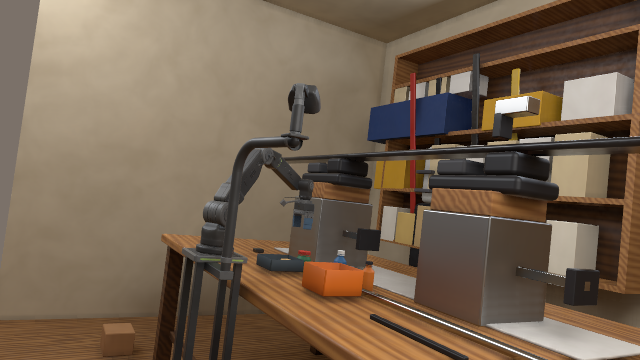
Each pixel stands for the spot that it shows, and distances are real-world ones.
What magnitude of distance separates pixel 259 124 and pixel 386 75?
5.188 ft

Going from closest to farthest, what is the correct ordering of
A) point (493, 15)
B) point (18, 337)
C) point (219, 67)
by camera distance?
1. point (18, 337)
2. point (493, 15)
3. point (219, 67)

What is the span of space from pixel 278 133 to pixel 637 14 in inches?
113.93

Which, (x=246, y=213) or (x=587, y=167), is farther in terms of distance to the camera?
(x=246, y=213)

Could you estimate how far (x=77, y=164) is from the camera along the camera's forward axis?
11.632 feet

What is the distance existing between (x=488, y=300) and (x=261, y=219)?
311.4 centimetres

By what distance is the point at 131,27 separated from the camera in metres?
3.721

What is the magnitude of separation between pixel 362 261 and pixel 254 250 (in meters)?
0.609

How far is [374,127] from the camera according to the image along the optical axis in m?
4.256

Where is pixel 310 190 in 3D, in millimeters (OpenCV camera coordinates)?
(-43, 48, 2059)

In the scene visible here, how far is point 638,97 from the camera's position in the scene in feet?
7.729

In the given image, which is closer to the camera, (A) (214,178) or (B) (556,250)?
(B) (556,250)

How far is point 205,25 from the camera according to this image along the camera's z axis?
4.021m

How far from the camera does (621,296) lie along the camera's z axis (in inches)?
105.24

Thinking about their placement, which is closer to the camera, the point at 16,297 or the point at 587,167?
the point at 587,167

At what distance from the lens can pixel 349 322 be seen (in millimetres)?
1270

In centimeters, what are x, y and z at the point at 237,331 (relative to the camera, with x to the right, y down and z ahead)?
(-67.4, 123.8, 371.2)

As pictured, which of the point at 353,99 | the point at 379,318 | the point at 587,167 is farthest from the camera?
the point at 353,99

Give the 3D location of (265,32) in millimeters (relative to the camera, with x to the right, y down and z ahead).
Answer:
(-516, -1398, 4305)

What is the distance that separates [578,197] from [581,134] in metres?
0.361

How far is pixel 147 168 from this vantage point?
380.2cm

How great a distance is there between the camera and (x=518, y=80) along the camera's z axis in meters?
3.085

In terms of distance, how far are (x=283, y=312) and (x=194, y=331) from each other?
385mm
